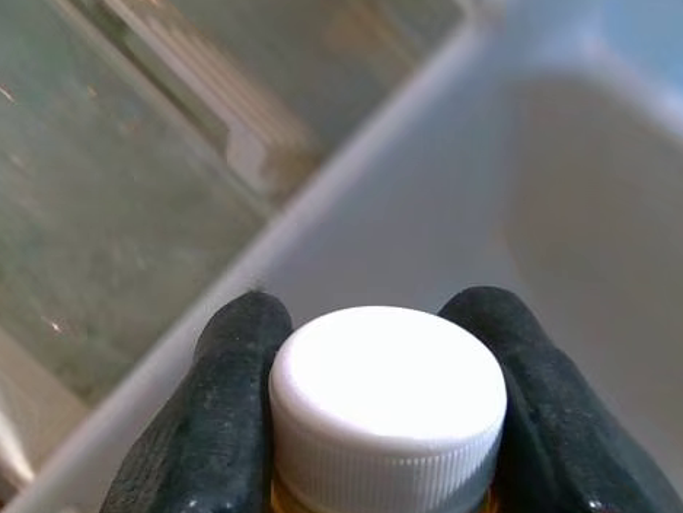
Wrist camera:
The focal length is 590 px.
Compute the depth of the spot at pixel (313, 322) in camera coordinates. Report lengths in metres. 0.078 metres
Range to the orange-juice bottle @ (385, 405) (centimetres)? 6.4 centimetres
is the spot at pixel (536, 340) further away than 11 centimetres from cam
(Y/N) N
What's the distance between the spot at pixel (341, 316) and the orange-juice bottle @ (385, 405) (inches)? 0.7 inches
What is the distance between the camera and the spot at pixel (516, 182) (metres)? 0.144 metres
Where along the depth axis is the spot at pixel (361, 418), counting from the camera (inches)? 2.5 inches
